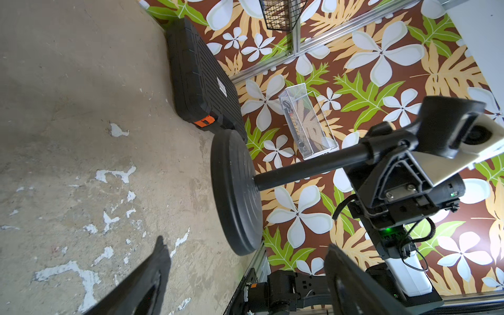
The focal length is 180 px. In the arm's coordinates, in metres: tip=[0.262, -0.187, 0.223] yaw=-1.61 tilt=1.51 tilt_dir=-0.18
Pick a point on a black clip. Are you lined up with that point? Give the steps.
Black clip: pixel (441, 122)
Where the gripper would land, going straight down: (11, 310)
Offset right in the image ≈ 0.040 m
Offset up in the image ≈ 0.092 m
Image right, in the arm's axes = (cos(yaw), sin(yaw)) = (cos(-1.61), sin(-1.61)) = (-0.039, -0.999)
Image up, in the arm's axes = (-sin(yaw), cos(yaw)) = (0.999, -0.039)
Move = offset right × image right + offset up × image up = 0.040 × (-0.039, -0.999) + 0.092 × (0.999, -0.039) = (0.090, -0.044) m
Target = tip + move = (0.262, -0.187) + (0.090, -0.044) = (0.352, -0.231) m
Length of the move = √(0.090² + (-0.044)²) = 0.100 m
Lined up (within 0.02 m)? 0.100 ≥ 0.02, so no
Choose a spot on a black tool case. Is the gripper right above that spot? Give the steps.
Black tool case: pixel (201, 79)
Where the gripper would land, going straight down: (11, 310)
Offset right in the image ≈ -0.031 m, ignoring height (the point only appears right of the landing spot because of the viewpoint)
Offset up in the image ≈ 0.425 m
Image right, in the arm's axes = (cos(yaw), sin(yaw)) = (cos(-1.61), sin(-1.61)) = (-0.039, -0.999)
Image up, in the arm's axes = (-sin(yaw), cos(yaw)) = (0.999, -0.039)
Move = offset right × image right + offset up × image up = -0.031 × (-0.039, -0.999) + 0.425 × (0.999, -0.039) = (0.426, 0.014) m
Target = tip + move = (0.262, -0.187) + (0.426, 0.014) = (0.688, -0.173) m
Length of the move = √(0.426² + 0.014²) = 0.426 m
Lined up (within 0.02 m)? 0.426 ≥ 0.02, so no
